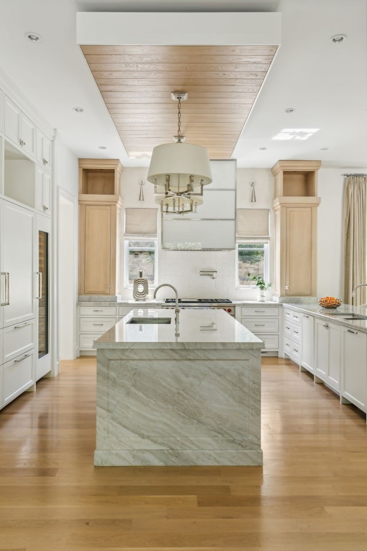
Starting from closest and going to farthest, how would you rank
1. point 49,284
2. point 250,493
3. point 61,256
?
point 250,493 → point 49,284 → point 61,256

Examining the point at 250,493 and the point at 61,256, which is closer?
the point at 250,493

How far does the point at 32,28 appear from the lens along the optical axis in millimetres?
2936

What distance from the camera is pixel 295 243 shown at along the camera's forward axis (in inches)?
251

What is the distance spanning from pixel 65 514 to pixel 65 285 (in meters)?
4.15

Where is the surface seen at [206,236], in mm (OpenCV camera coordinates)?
(363, -614, 6203)

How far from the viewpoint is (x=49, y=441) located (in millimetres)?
3064

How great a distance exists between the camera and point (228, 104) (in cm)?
376

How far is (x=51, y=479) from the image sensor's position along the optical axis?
248 cm

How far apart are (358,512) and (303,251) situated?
4.66 m

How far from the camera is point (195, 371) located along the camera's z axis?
105 inches

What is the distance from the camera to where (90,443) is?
9.92 feet

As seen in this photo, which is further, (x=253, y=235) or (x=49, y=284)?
(x=253, y=235)

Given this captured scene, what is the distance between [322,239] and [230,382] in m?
4.63

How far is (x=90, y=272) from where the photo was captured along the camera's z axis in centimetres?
631

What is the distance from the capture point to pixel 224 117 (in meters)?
4.09

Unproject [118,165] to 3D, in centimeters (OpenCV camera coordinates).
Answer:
(-104, -176, 634)

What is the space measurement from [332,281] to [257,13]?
479 centimetres

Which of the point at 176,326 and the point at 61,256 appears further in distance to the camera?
the point at 61,256

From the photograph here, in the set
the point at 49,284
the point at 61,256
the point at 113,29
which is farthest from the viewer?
the point at 61,256

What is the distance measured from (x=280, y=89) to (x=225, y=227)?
8.49 feet

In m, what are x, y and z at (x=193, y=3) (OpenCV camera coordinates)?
(0.07, -1.86, 2.71)

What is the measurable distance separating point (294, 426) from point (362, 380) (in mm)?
772
